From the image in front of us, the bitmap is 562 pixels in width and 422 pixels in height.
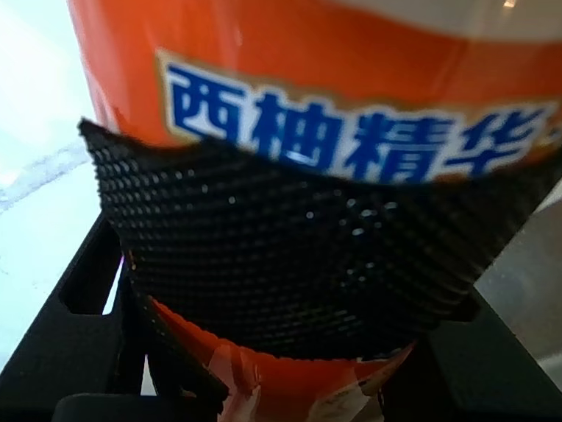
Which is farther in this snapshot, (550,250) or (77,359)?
(550,250)

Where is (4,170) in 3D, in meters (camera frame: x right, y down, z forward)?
(-0.308, -0.045, 0.492)

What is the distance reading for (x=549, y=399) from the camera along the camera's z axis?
80 mm

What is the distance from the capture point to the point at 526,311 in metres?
0.496

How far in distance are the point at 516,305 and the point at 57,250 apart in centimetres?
51.3

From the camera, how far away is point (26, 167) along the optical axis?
49.1cm

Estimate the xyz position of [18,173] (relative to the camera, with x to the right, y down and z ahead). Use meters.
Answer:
(-0.292, -0.042, 0.495)

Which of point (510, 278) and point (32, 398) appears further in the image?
point (510, 278)

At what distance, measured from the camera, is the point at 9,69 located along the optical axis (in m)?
0.415

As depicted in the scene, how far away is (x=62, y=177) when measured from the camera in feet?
1.645

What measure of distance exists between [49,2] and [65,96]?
3.52 inches

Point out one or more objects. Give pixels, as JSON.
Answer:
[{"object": "bottle", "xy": [326, 21]}]

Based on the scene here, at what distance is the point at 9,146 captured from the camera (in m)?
0.472

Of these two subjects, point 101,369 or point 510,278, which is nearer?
point 101,369

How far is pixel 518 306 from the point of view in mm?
491

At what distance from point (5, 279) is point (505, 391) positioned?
0.676 m

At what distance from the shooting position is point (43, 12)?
0.382 metres
